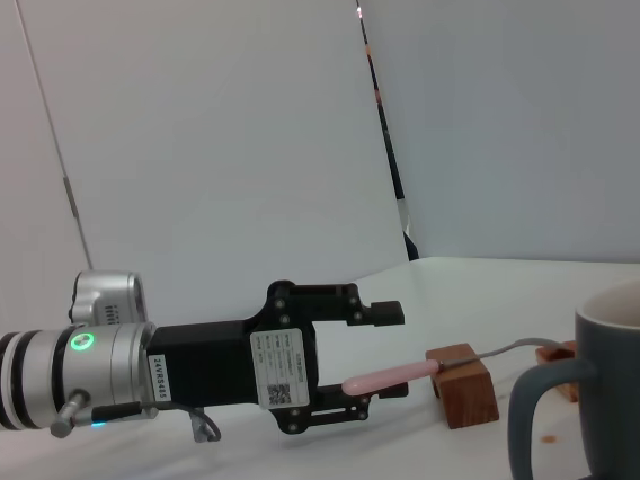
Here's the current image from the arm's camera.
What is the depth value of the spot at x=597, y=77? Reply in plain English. 66.1 cm from the camera.
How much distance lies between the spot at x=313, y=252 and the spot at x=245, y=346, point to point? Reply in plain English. It comes to 51.8 cm.
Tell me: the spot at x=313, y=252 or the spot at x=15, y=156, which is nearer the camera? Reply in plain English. The nearer one is the spot at x=15, y=156.
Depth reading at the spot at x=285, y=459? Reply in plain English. 41.1 cm.
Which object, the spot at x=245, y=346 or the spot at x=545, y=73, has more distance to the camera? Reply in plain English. The spot at x=545, y=73 is farther.
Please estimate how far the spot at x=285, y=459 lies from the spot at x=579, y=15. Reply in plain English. approx 50.6 cm
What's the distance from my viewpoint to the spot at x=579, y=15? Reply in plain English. The camera is 65.9 cm from the spot at x=579, y=15.
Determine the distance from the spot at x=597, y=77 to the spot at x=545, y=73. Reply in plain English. Somewhere around 6.0 cm.
